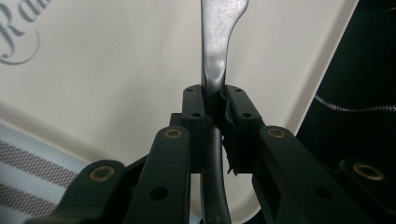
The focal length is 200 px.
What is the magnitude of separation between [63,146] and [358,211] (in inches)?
5.72

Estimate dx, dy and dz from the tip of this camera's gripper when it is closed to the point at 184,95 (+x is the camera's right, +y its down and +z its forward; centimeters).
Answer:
(-1.2, -0.4, -0.4)

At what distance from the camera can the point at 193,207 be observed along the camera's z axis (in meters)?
0.159

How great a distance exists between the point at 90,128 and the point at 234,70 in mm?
120

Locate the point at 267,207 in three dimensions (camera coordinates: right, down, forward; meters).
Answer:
(0.024, 0.033, 0.070)

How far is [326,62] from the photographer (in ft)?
0.626

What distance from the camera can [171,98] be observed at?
6.10 inches

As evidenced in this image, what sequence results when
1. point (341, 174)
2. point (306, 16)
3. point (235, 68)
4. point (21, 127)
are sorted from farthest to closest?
point (306, 16)
point (235, 68)
point (21, 127)
point (341, 174)

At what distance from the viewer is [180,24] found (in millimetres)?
158

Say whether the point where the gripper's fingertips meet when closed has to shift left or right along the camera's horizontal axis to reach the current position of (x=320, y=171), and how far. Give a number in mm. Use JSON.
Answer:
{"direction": "right", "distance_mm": 31}

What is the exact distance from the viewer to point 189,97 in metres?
0.101

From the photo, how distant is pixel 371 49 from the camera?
0.224m

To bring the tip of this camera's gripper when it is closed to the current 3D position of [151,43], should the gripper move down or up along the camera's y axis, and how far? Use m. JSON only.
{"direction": "up", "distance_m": 0.047}

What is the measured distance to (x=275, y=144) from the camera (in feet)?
0.232

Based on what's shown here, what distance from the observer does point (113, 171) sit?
0.200ft

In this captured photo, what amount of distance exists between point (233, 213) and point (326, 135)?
126mm

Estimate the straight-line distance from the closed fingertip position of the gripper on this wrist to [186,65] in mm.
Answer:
62

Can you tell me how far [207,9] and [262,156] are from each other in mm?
72

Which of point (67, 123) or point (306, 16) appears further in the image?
point (306, 16)

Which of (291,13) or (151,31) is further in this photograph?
(291,13)

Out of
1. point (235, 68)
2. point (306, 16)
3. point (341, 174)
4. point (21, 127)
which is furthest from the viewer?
point (306, 16)

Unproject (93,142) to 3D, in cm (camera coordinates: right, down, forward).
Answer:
(-7.1, 2.0, 13.7)

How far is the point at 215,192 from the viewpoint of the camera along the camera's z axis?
9.7 centimetres

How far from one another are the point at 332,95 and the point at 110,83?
0.701 feet

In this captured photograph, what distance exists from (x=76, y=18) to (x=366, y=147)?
28.8 cm

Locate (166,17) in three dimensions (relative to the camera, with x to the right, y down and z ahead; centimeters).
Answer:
(-2.4, -7.3, 15.5)
